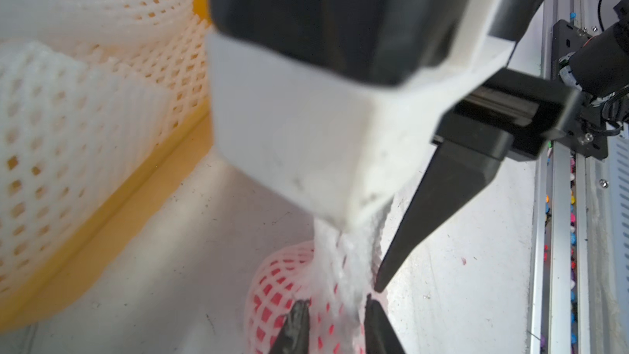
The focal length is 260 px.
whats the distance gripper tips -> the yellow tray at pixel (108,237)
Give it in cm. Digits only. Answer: 12.6
